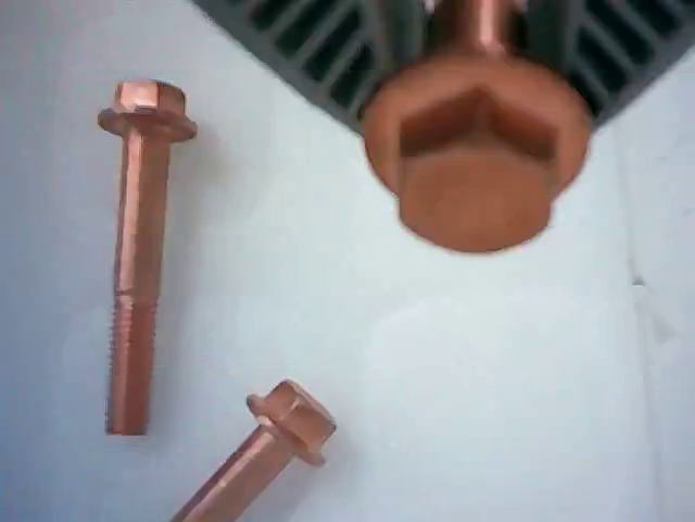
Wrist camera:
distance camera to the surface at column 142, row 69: 0.223 m.
